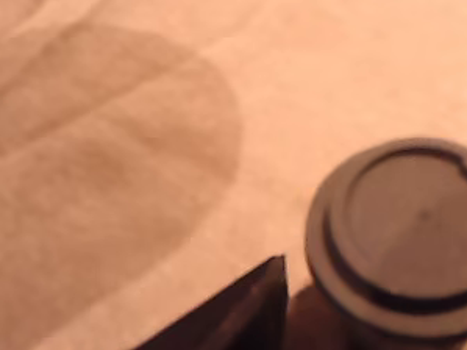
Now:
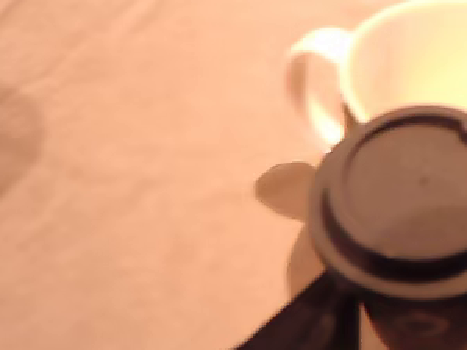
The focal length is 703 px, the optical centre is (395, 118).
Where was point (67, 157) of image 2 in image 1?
[282, 174]
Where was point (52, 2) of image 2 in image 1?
out of view
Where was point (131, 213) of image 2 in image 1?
hidden
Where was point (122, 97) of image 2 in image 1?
[353, 76]
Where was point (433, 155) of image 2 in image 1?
moved
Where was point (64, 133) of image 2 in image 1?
[273, 131]
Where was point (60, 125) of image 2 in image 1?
[265, 117]
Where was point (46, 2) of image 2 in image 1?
out of view
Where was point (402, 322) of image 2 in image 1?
on the gripper
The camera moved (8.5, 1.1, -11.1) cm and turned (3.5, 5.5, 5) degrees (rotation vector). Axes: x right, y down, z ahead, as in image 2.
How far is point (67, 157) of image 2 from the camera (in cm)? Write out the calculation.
Match in image 1: (282, 174)
Lens distortion: small
With the camera's turn undone = (282, 174) rotated by (-3.5, -5.5, -5) degrees = (218, 232)
Disparity in x = 218 - 67 = 151 px
Pixels from centre = 218 - 395 = -177 px
Depth = (focal length * move right - pixels from centre * move ahead) / disparity = (703 * 8.5 - (-177) * (-11.1)) / 151 = (5975.5 - 1964.7) / 151 = 4010.8 / 151 = 26.6 cm
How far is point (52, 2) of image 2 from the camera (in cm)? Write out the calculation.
Match in image 1: out of view, so can't triangulate
Estimated depth ≈ 33.5 cm
